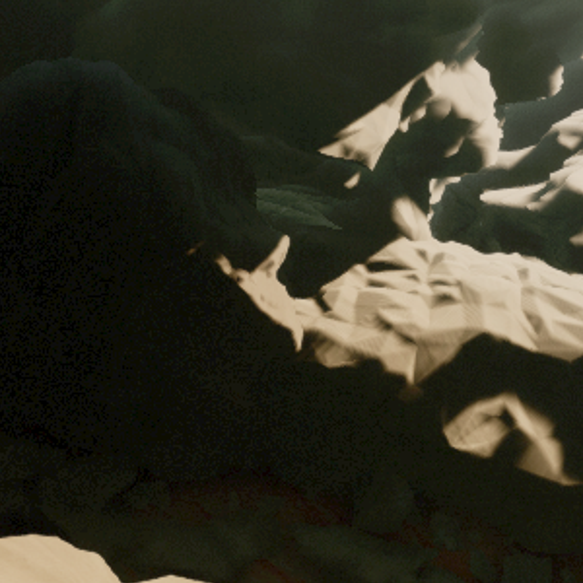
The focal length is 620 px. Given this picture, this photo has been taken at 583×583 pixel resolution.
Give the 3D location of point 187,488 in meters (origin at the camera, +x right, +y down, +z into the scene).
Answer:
(-2.63, 4.87, 17.58)

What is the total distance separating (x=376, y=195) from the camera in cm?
2083

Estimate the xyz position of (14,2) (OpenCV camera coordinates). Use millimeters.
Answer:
(-8376, -8703, 17828)

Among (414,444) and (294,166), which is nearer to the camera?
(414,444)

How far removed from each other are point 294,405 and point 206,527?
3.50m

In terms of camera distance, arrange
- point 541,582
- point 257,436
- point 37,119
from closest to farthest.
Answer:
1. point 37,119
2. point 541,582
3. point 257,436

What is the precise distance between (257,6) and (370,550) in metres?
15.2

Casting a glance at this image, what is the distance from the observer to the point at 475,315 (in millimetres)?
17151

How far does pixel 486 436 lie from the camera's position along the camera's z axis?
1584cm

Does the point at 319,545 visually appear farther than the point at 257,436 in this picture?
No

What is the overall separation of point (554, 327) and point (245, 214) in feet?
29.5

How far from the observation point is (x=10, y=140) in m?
13.4

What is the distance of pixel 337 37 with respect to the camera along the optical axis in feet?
61.3

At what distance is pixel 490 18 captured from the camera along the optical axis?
3038 cm

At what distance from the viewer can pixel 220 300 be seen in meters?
16.2

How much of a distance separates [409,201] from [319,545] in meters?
10.9

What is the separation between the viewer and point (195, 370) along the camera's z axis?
16415 mm

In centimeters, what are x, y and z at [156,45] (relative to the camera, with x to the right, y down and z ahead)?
(-411, -747, 1802)

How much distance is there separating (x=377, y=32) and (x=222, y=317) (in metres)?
10.1

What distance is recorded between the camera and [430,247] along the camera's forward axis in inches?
798

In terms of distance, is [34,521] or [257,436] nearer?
[34,521]

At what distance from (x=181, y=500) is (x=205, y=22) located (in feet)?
43.4

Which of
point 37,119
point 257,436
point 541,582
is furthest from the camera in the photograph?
point 257,436
